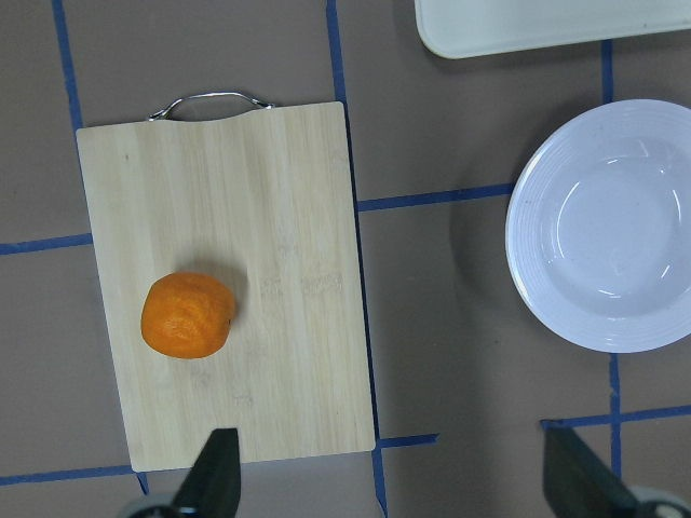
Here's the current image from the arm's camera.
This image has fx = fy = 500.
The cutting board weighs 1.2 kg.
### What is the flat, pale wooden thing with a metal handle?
It is a cutting board.

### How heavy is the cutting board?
The cutting board weighs 1.2 kg.

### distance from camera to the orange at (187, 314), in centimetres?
40.2

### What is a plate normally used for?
It is normally used for serving food.

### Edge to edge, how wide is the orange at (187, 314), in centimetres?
7.1

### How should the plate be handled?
Gently, by the rim.

